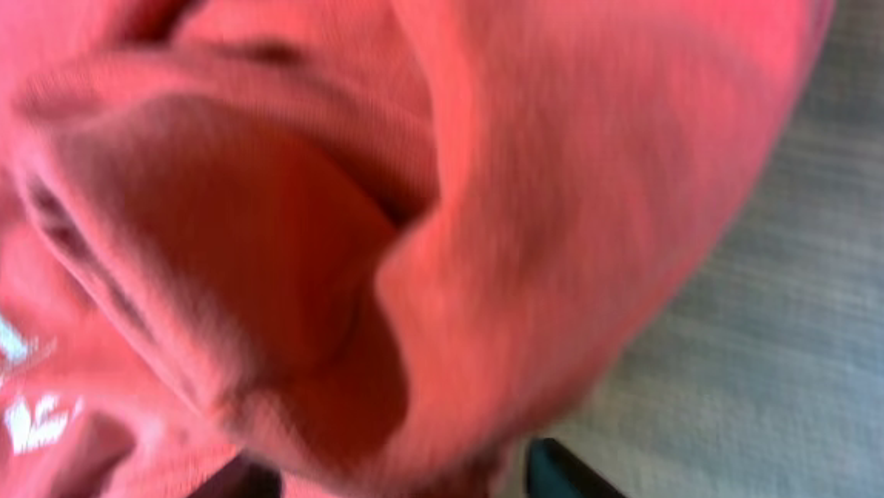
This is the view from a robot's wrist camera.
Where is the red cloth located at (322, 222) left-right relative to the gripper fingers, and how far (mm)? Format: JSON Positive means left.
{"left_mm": 19}

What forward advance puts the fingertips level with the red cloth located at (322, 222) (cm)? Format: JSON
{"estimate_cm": 2.6}

